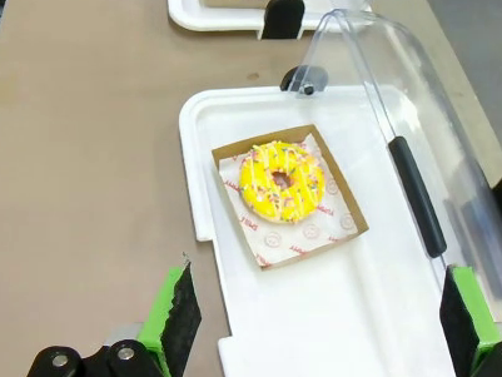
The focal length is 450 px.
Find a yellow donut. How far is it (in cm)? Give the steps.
Position in the image: (279, 173)
Edges: (239, 182), (323, 182)
Span in the image = 323 - 239 = 84 px
Actual span ~ 9.2 cm
Depth = focal length * actual span / span in the image = 450 * 9.2 / 84 = 49.3 cm
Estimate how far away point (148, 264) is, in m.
0.429
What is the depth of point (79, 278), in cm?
40.1
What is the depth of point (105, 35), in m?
0.555
